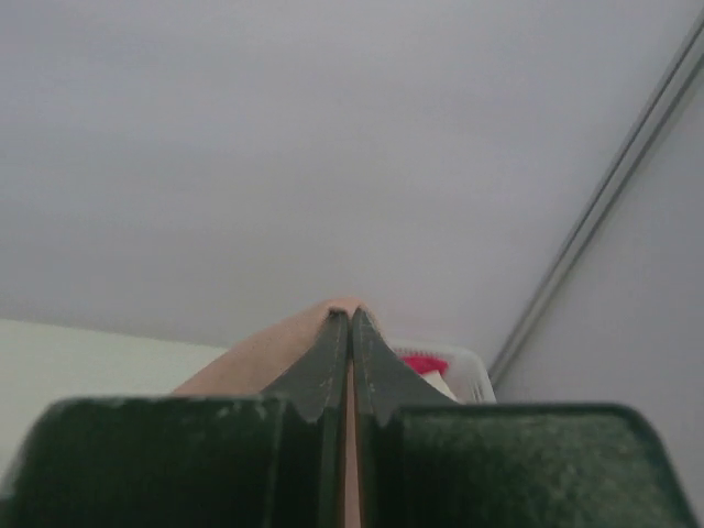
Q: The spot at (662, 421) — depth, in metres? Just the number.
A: 0.493
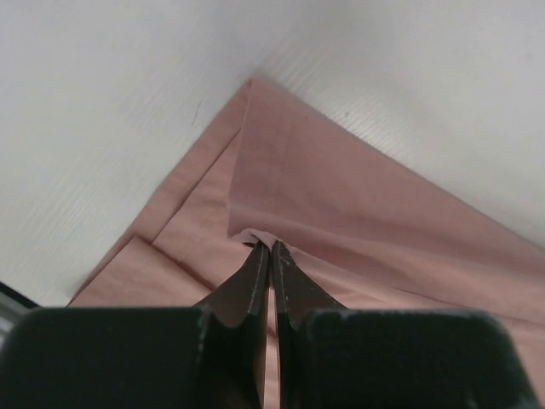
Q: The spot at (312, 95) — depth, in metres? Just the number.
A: 0.192
